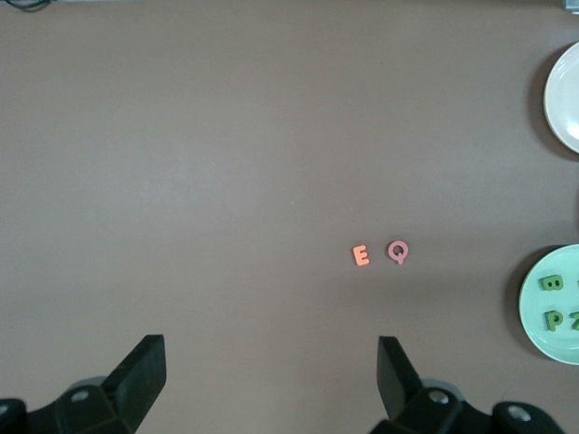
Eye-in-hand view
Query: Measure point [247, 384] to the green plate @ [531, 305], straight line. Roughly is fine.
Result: about 50 centimeters
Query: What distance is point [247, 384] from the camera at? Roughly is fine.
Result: about 62 centimeters
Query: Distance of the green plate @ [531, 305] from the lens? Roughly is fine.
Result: about 60 centimeters
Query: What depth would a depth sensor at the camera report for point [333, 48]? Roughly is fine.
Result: about 60 centimeters
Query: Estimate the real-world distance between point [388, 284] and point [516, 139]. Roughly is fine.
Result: about 33 centimeters
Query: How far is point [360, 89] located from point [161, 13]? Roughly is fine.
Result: about 36 centimeters
